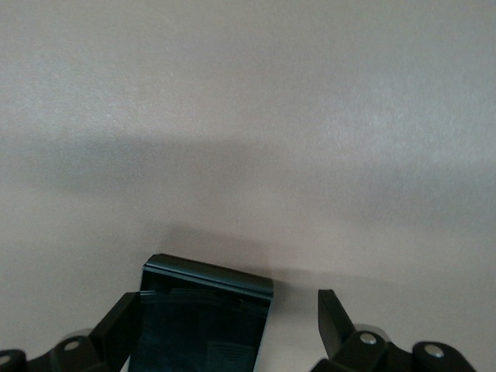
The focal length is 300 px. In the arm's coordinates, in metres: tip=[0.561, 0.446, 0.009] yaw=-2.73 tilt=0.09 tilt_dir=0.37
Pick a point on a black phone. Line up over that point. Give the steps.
Black phone: at (206, 325)
Going straight down, the gripper lands at: (230, 296)
Offset right in the image ≈ -0.011 m
Offset up in the image ≈ -0.010 m
Image right, in the arm's axes = (cos(yaw), sin(yaw)) = (cos(-2.73), sin(-2.73)) = (-0.916, -0.400)
Image up, in the arm's axes = (-sin(yaw), cos(yaw)) = (0.400, -0.916)
Move = offset right × image right + offset up × image up = -0.011 × (-0.916, -0.400) + (-0.010) × (0.400, -0.916) = (0.006, 0.014) m
Goal = tip + move = (0.561, 0.446) + (0.006, 0.014) = (0.567, 0.460) m
Length of the move = √(0.006² + 0.014²) = 0.015 m
Already lined up (within 0.02 m)? 0.015 < 0.02, so yes
